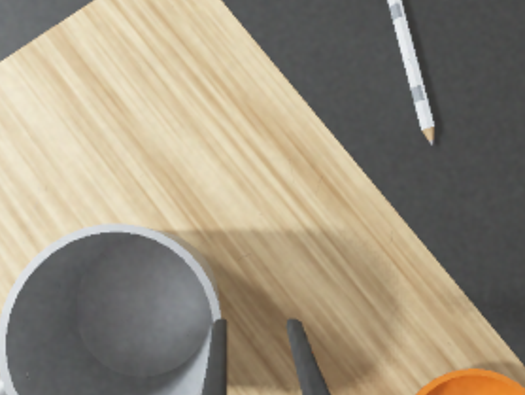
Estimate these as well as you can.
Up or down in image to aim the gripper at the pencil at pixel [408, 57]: Up.
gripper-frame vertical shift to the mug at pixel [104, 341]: Down 2.3 inches.
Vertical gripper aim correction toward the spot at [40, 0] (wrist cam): Up.
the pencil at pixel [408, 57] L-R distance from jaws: Right 4.0 inches.
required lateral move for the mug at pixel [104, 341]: Left.
